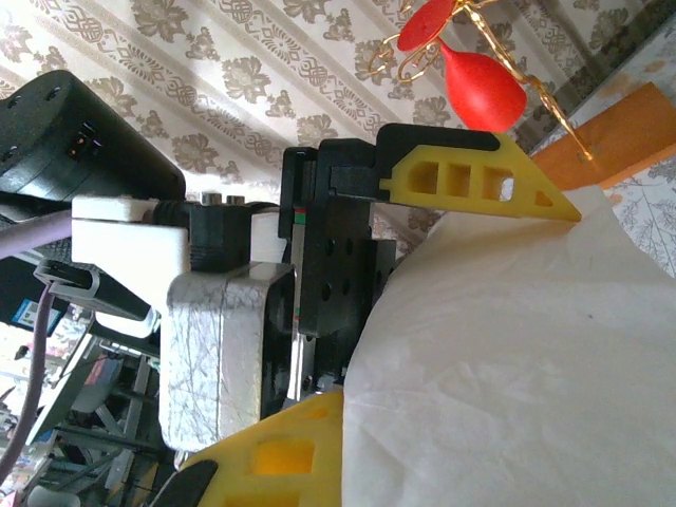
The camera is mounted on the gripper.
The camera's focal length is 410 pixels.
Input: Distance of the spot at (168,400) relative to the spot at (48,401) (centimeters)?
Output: Around 96.9 centimeters.
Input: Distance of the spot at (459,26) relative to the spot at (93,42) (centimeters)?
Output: Around 51.9 centimeters.
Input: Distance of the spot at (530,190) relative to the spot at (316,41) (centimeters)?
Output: Around 55.3 centimeters.
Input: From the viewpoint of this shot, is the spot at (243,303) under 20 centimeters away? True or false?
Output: True
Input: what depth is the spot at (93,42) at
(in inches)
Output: I'd estimate 21.3 inches.
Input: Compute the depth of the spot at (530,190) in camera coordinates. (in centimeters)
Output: I'd estimate 12.9 centimeters.
